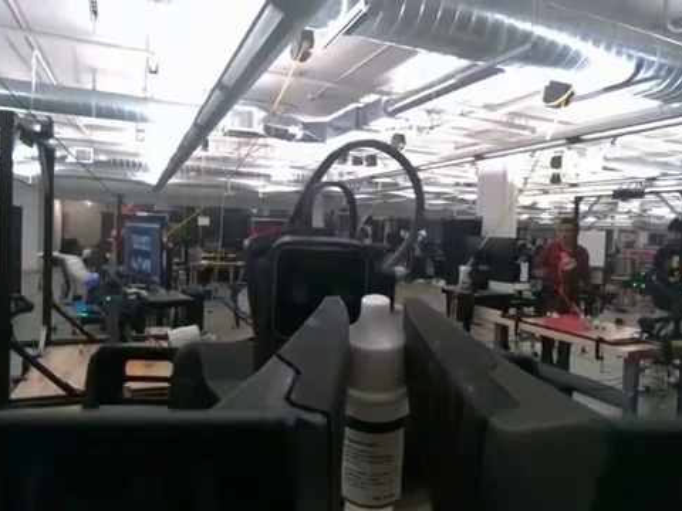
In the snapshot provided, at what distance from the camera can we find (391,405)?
9.7 cm

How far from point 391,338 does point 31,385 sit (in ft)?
7.372

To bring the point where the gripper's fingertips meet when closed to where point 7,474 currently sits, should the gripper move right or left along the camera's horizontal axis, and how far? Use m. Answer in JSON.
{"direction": "left", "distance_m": 0.033}

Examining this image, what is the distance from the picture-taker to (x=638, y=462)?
36 mm

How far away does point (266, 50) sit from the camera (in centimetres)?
295.7

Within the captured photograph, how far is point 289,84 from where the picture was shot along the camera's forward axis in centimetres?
445.2

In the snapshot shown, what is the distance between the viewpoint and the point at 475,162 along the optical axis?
5.172 metres

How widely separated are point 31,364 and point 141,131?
360.9 cm

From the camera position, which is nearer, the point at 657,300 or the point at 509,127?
the point at 657,300

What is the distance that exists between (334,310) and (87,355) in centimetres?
262.9

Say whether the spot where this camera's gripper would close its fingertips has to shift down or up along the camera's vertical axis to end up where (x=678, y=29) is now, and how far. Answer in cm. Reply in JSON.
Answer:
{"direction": "up", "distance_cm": 154.5}

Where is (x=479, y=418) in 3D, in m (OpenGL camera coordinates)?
(0.018, -0.021, -0.061)

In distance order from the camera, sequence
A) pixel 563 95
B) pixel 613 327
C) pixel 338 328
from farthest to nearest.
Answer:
pixel 563 95 > pixel 613 327 > pixel 338 328

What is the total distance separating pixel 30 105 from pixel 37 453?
5268mm

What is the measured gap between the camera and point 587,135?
474.4 cm

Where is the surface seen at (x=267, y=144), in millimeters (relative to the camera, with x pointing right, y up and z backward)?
(-842, 1278, -5263)

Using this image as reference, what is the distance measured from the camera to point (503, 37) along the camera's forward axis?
111.97 inches

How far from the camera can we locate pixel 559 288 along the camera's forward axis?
377.6 centimetres

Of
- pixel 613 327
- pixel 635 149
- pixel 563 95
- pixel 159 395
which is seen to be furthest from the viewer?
pixel 635 149

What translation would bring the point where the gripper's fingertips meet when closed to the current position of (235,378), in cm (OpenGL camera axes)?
(-4.5, -2.7, -5.8)

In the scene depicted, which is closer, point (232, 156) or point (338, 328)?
point (338, 328)

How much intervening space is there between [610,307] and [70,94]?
508.6 centimetres

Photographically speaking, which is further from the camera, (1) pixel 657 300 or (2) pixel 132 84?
(2) pixel 132 84

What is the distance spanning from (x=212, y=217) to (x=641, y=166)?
4.634 metres

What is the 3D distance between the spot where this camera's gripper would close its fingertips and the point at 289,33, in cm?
301.4

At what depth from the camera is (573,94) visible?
403.3 centimetres

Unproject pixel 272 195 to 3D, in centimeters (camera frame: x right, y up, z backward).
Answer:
(-79.5, 69.4, -528.5)
